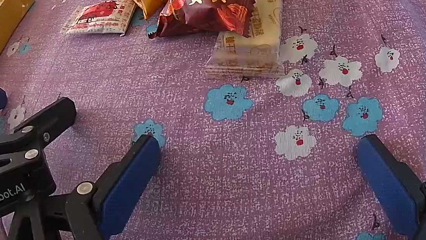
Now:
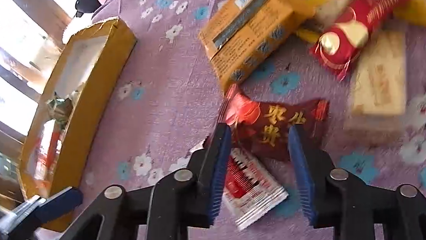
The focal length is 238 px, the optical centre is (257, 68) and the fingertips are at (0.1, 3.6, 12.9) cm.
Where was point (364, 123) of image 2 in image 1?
[233, 55]
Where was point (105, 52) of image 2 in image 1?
[4, 4]
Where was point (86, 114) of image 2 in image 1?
out of view
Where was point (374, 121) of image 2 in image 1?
[245, 52]
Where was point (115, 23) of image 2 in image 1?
out of view
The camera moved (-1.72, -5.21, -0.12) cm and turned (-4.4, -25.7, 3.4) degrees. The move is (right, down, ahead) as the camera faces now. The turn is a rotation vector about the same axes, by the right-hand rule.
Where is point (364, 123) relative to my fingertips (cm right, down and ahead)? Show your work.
In image 1: (233, 55)
Lens distortion: significant, but it mostly cancels in the depth
Corrected for the turn = (233, 55) rotated by (4.4, 25.7, -3.4) degrees = (342, 33)
Disparity in y = 33 − 123 = -90 px
Pixels from centre = 33 − 68 = -35 px
Depth = (focal length × move down − pixels from centre × move ahead) ÷ disparity = (238 × (-5.21) − (-35) × (-0.12)) ÷ (-90) = (-1239.98 − 4.2) ÷ (-90) = -1244.18 ÷ (-90) = 13.8 cm
Right of the camera ≈ 6.8 cm
Down from the camera ≈ 3.5 cm
Offset = (right, down, depth) − fingertips = (6.8, 3.5, 13.8) − (0.1, 3.6, 12.9) = (6.7, -0.1, 0.9) cm
If I closed now, would that point be between the fingertips? no
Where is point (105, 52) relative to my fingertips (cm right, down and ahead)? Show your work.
In image 1: (4, 4)
Lens distortion: too large to triangulate
Depth ≈ 25.6 cm
Right of the camera ≈ -19.2 cm
Down from the camera ≈ -2.1 cm
Offset = (right, down, depth) − fingertips = (-19.2, -2.1, 25.6) − (0.1, 3.6, 12.9) = (-19.3, -5.7, 12.7) cm
If I closed now, would that point be between the fingertips? no
